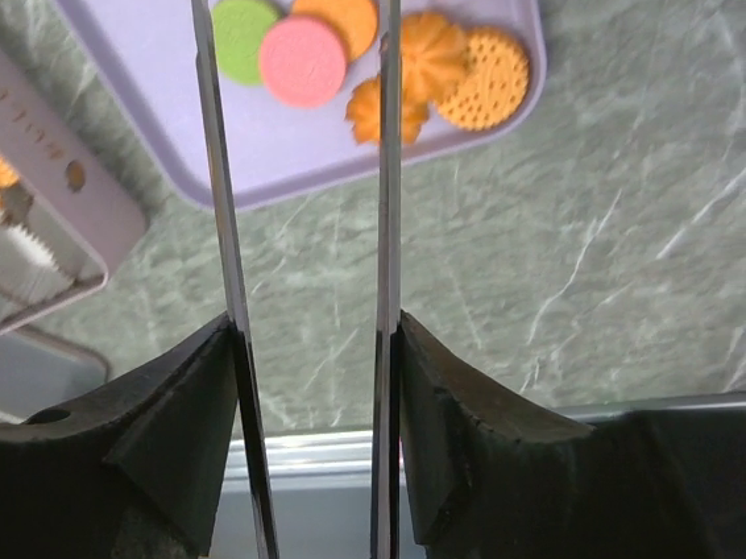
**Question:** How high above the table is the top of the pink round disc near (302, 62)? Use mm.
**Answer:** 19

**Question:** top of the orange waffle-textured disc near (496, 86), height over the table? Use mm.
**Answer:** 16

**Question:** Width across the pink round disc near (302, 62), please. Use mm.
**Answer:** 43

